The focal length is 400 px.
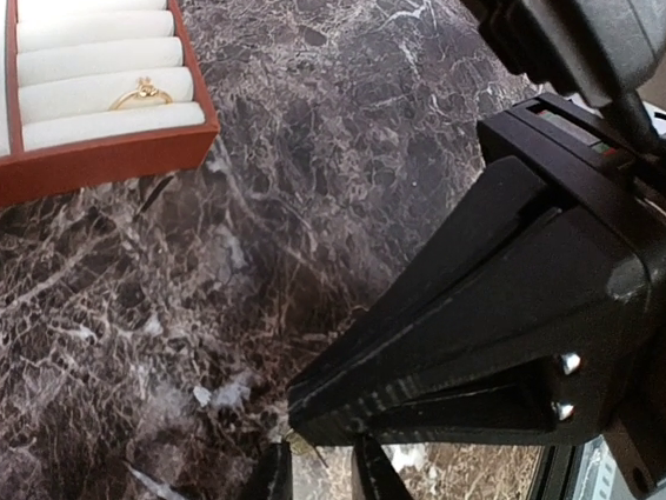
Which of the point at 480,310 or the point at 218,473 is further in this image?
the point at 218,473

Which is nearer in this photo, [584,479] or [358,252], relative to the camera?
[358,252]

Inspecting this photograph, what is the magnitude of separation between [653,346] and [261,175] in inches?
5.24

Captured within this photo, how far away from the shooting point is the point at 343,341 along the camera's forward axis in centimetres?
8.9

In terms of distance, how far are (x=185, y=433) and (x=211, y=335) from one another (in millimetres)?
31

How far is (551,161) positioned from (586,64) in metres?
0.041

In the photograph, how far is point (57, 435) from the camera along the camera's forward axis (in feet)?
0.270

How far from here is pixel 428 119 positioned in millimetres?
223

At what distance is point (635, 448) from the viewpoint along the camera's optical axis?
0.222 feet

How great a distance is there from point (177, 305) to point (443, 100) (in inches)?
8.16

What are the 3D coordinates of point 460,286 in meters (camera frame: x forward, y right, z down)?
(0.076, 0.025, 0.007)

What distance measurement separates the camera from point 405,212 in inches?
7.23

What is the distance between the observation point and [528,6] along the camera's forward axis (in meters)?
0.037

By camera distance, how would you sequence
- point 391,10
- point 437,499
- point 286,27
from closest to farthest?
point 437,499 → point 286,27 → point 391,10

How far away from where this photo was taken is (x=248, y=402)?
0.382 feet

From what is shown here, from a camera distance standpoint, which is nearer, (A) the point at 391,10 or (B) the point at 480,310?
(B) the point at 480,310

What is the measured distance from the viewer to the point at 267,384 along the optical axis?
0.122 meters

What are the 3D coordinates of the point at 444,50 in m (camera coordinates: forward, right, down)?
(0.275, 0.086, -0.152)

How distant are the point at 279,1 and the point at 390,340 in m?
0.192

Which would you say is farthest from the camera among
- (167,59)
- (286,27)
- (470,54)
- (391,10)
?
(470,54)

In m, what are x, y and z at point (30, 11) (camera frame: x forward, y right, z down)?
(0.089, -0.098, -0.078)

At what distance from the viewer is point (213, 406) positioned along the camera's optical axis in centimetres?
11.0

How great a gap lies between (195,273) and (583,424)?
0.116m
